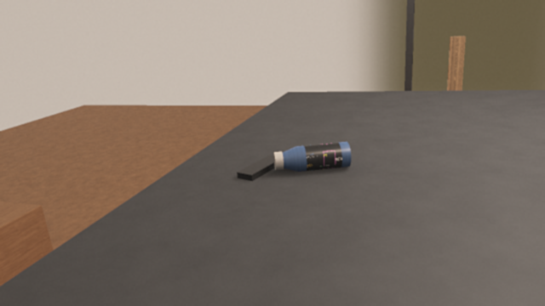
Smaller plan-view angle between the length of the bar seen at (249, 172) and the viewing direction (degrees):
35
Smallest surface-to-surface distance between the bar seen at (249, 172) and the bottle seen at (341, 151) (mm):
7
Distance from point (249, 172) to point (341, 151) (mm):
156
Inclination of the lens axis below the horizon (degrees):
18
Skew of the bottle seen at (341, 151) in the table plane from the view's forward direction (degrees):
85
